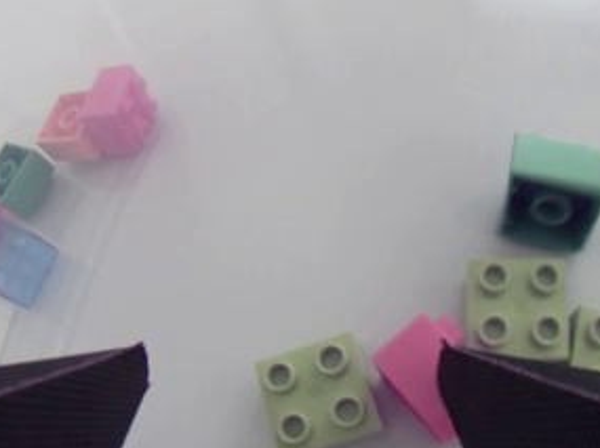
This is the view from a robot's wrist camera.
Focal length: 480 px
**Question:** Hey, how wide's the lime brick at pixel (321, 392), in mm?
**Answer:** 31

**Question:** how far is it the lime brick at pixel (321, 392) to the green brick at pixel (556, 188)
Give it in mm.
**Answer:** 91

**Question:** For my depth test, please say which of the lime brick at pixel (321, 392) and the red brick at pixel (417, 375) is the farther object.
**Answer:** lime brick

